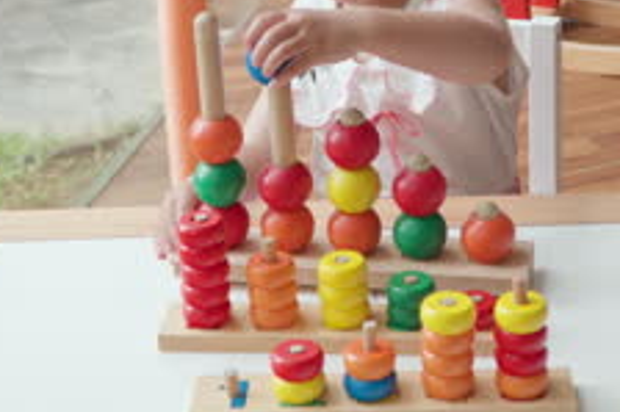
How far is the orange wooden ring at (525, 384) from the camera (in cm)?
83.4
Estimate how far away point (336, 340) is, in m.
0.917
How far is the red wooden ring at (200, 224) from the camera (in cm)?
92.7
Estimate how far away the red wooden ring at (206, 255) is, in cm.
91.6
